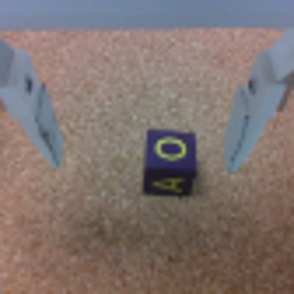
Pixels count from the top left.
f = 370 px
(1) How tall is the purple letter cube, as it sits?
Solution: approx. 35mm
